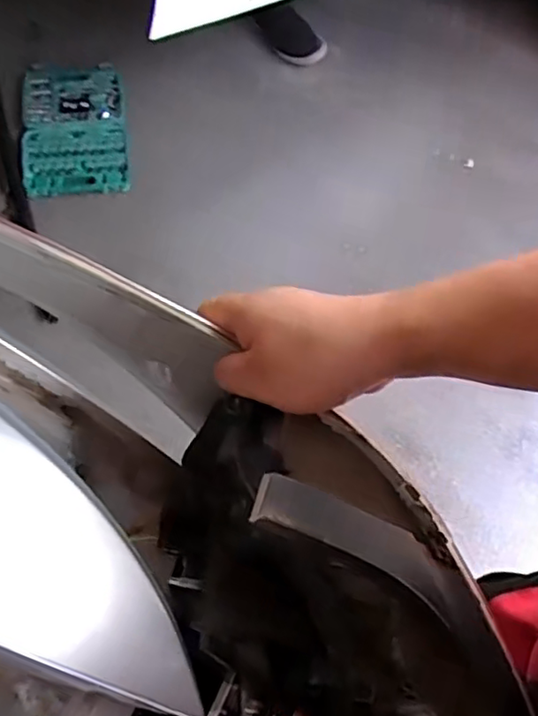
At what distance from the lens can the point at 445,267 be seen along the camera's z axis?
155.6 cm

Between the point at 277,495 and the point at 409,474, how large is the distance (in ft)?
3.62

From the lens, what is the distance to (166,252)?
5.181 feet

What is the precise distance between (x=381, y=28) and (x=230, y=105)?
0.49 metres

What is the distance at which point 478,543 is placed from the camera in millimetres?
1269

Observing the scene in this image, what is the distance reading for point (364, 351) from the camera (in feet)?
1.08

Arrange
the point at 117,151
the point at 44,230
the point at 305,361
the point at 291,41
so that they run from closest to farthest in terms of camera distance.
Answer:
1. the point at 305,361
2. the point at 44,230
3. the point at 117,151
4. the point at 291,41

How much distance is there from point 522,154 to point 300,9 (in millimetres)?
728

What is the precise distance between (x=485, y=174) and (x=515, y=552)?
0.97m

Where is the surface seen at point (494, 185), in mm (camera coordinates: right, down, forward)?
(594, -454, 1664)

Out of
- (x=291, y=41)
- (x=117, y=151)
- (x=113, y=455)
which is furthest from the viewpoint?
(x=291, y=41)

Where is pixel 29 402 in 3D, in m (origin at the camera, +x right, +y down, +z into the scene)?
(-0.163, 0.030, 0.431)

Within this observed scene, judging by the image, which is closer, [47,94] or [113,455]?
[113,455]

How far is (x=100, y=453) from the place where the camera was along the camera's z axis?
0.46 metres

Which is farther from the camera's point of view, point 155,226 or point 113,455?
point 155,226

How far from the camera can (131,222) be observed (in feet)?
5.14

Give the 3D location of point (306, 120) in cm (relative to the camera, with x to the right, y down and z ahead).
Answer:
(11.1, -69.2, 185.5)

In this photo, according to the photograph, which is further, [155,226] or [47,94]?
[47,94]

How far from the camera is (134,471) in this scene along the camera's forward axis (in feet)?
1.53

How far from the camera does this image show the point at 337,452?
393 mm

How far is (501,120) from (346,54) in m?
0.48

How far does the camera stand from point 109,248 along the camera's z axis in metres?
1.53

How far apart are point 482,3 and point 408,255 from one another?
2.626 ft
